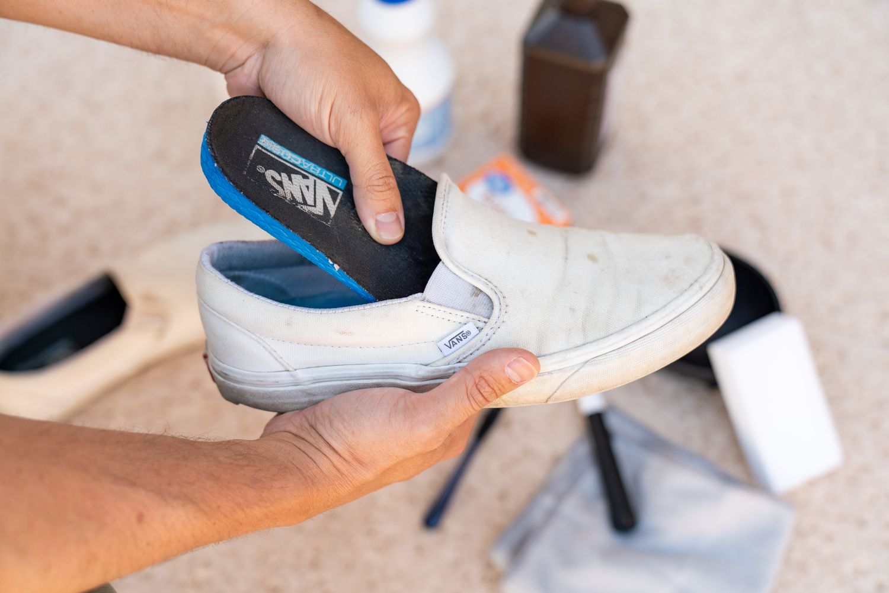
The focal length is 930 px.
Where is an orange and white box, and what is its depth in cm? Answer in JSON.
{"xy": [515, 193], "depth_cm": 68.9}
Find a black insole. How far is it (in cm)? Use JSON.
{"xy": [322, 196], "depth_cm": 50.1}
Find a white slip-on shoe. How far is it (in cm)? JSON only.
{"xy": [464, 310], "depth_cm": 48.6}
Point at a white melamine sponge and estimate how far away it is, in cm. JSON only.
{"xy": [776, 402], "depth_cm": 60.1}
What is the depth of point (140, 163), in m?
0.788
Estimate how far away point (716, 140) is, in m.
0.768
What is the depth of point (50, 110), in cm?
82.0
